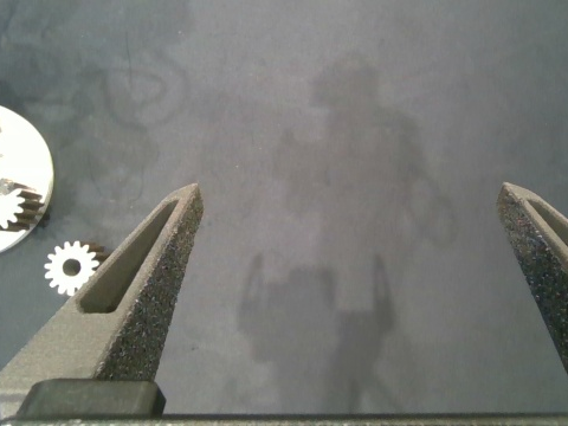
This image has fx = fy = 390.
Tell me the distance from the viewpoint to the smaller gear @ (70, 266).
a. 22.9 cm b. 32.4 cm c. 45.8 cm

b. 32.4 cm

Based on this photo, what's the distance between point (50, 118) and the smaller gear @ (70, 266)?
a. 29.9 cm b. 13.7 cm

b. 13.7 cm

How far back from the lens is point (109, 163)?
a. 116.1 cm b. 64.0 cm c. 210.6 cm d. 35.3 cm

d. 35.3 cm

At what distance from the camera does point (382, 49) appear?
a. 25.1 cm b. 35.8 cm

b. 35.8 cm

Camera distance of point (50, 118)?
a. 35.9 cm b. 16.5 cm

a. 35.9 cm

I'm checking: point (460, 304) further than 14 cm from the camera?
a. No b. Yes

b. Yes

